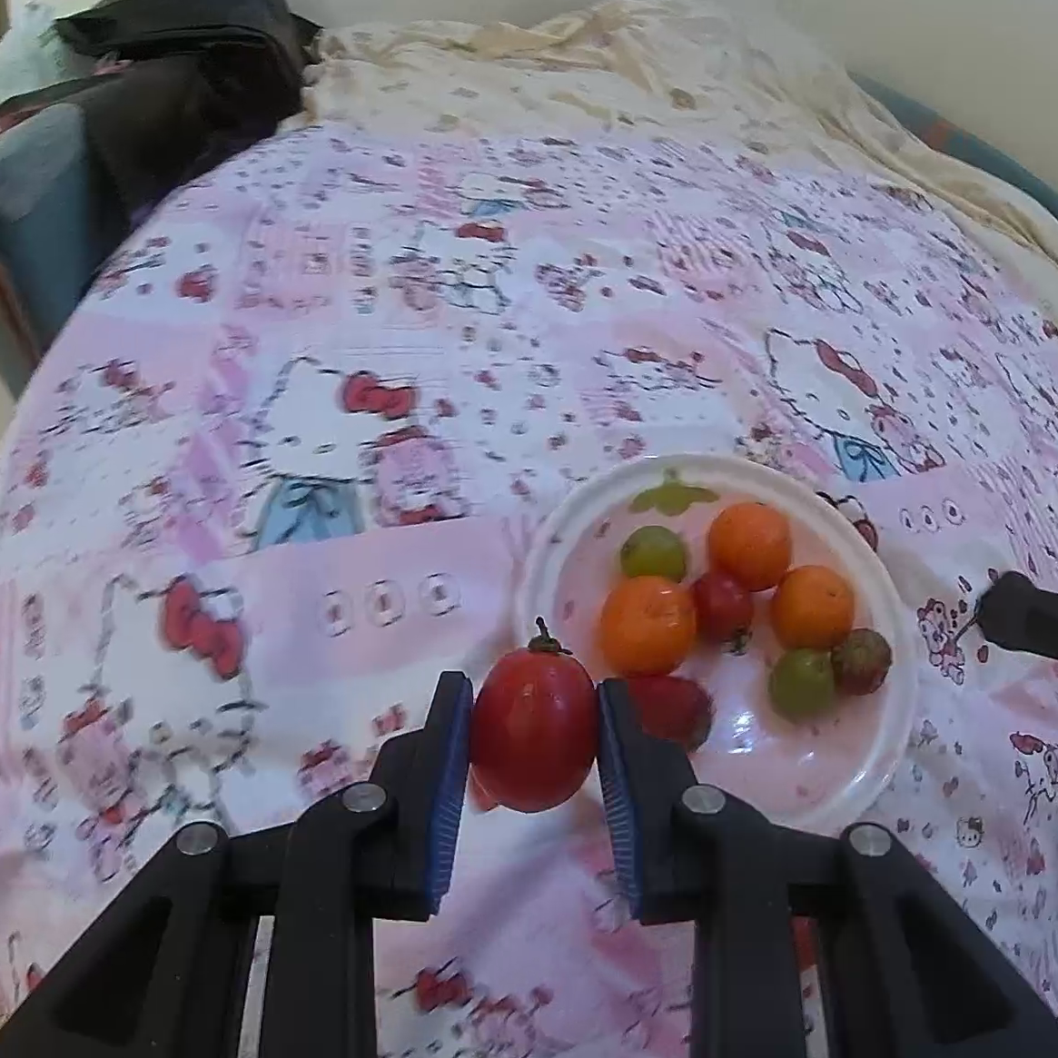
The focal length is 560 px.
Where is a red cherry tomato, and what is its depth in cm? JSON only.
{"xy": [726, 609], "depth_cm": 23.7}
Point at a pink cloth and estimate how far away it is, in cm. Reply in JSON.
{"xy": [271, 482], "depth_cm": 24.6}
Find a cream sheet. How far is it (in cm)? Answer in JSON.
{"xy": [408, 84], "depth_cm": 73.6}
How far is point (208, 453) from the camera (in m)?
0.243
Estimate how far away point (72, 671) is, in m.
0.179
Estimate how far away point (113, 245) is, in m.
0.316
